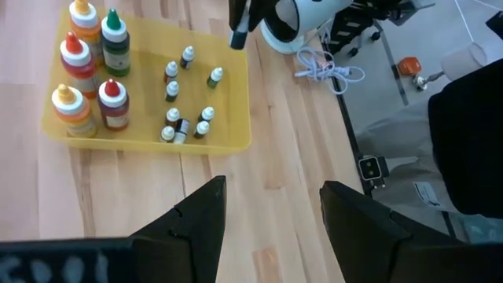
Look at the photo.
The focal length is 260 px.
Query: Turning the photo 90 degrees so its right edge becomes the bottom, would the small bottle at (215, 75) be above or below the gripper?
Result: Above.
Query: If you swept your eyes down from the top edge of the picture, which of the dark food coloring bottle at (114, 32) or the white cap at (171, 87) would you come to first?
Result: The dark food coloring bottle.
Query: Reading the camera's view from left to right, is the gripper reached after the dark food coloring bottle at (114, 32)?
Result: Yes.
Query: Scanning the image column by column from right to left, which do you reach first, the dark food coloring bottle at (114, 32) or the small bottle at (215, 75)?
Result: The small bottle.
